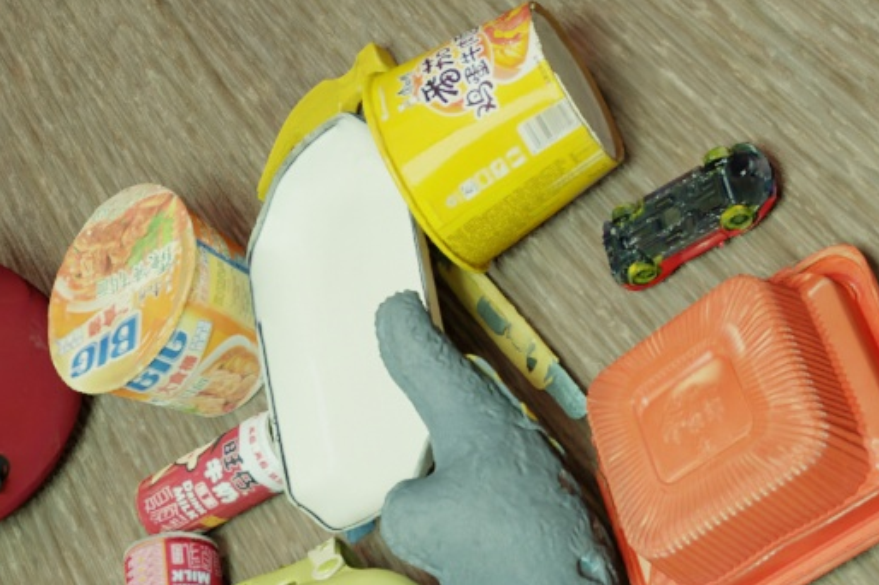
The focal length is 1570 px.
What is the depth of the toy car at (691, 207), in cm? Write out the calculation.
Edge pixels: (608, 261), (776, 164)
Real size ≈ 10.9 cm
Size in the image = √((776 − 608)² + (261 − 164)²) = 194 px
Distance = focal length × real size / size in the image = 1570 × 10.9 / 194 = 88.2 cm
